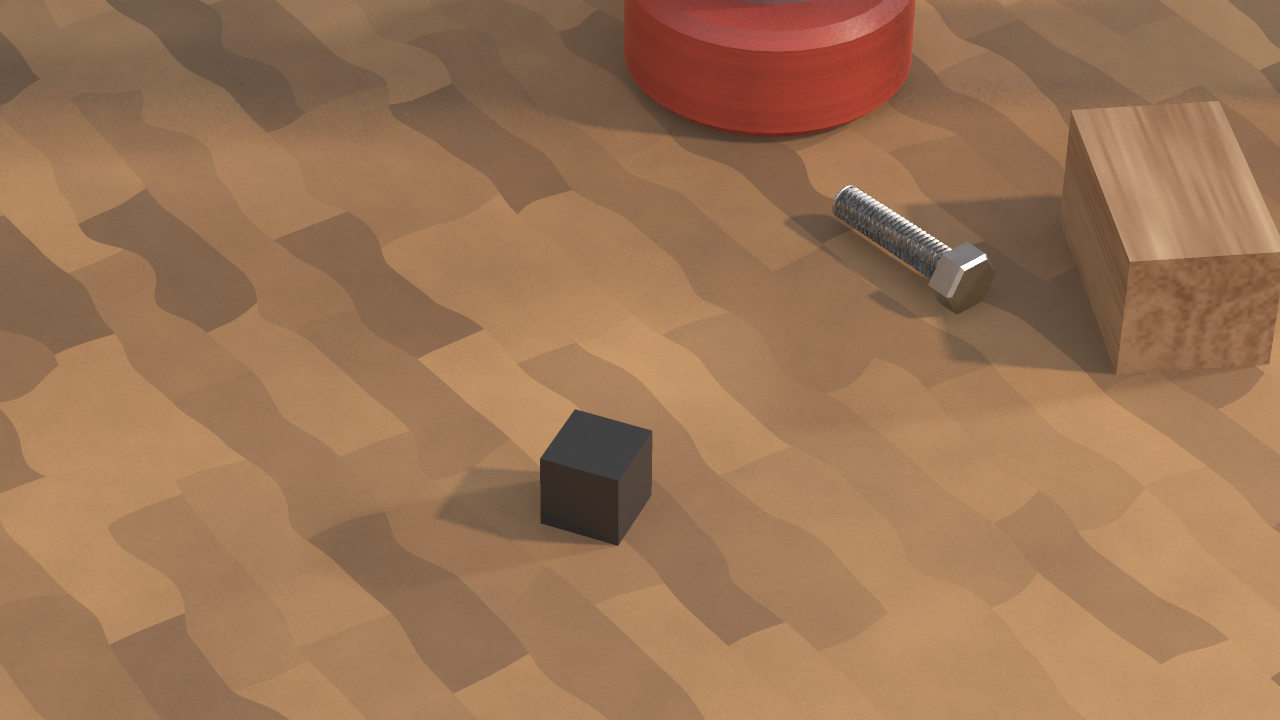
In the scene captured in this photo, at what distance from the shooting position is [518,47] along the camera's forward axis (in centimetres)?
99.4

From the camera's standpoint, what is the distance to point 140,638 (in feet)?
2.61

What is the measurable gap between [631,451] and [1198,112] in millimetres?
194

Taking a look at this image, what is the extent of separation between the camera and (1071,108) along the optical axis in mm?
972

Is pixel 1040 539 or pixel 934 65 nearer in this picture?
pixel 1040 539

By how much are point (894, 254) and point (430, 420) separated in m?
0.14

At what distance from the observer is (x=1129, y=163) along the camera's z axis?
0.89m

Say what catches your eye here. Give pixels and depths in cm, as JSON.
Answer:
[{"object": "bolt", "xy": [920, 250], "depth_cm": 90.0}]

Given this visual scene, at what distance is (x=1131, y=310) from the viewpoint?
86.4cm

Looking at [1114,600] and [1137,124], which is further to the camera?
[1137,124]

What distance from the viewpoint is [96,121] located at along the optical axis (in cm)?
96.3

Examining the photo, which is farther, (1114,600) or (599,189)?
(599,189)

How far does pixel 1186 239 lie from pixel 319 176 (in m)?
0.24

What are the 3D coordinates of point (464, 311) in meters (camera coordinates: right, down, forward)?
(-0.046, -0.013, 0.895)

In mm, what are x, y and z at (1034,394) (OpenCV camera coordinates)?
(100, 9, 870)

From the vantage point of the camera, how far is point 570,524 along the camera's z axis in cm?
82.6

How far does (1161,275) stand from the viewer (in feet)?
2.82

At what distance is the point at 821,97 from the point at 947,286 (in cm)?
8.6
